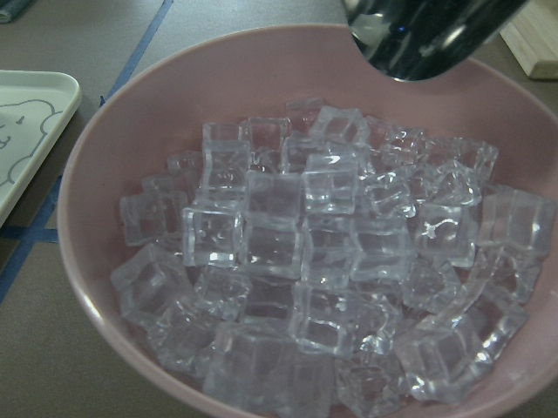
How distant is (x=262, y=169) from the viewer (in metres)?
0.212

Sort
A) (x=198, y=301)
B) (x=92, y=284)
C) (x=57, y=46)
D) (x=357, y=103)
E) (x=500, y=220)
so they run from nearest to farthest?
1. (x=92, y=284)
2. (x=198, y=301)
3. (x=500, y=220)
4. (x=357, y=103)
5. (x=57, y=46)

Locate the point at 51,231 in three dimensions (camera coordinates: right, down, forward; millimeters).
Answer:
(-143, 12, 255)

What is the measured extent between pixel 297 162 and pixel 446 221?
3.03 inches

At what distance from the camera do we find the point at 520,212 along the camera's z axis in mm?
175

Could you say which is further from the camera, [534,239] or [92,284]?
[534,239]

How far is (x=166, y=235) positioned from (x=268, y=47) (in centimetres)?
11.6

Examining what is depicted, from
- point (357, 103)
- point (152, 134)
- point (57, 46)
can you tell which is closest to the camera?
point (152, 134)

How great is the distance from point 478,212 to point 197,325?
13.6 cm

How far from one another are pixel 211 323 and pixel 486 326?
105 mm

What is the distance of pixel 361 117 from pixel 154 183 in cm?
12.0

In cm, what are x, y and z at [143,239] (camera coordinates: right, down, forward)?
(-6.0, 1.2, 17.9)

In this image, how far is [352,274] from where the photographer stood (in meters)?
0.170

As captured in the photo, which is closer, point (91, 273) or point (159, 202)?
point (91, 273)

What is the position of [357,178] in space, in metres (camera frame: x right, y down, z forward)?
(0.037, -0.016, 0.191)

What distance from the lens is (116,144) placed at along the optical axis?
18.6 centimetres

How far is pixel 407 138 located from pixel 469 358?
124mm

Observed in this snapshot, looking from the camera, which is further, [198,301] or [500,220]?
[500,220]

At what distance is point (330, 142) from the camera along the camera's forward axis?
218 millimetres

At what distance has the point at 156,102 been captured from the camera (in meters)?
0.204

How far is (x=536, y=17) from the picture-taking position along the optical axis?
39.4 cm

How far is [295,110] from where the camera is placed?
0.239 meters

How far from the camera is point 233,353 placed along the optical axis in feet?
0.459
